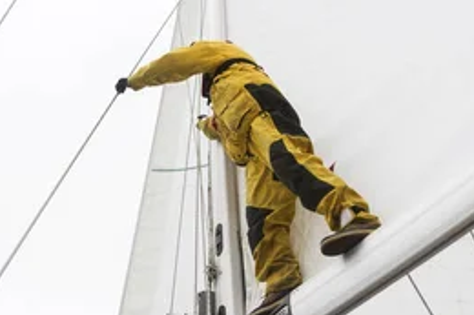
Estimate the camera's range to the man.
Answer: 3.17 m
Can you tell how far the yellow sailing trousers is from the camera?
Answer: 3.11 m
